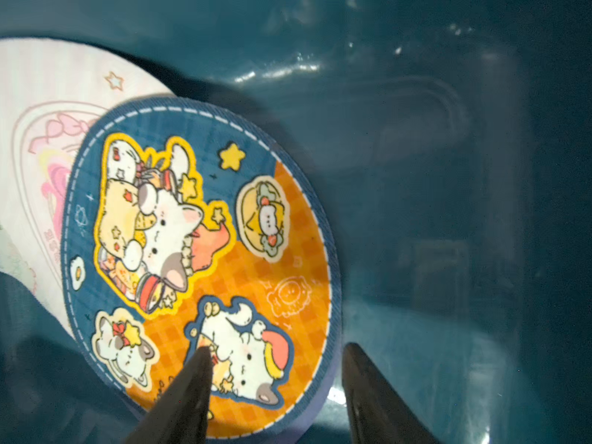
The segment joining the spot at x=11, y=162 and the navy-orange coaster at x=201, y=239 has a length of 14.0cm.
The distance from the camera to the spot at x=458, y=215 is 10.3cm.
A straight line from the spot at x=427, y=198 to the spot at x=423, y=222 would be 0.9cm long.
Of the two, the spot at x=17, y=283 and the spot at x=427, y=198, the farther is the spot at x=17, y=283.
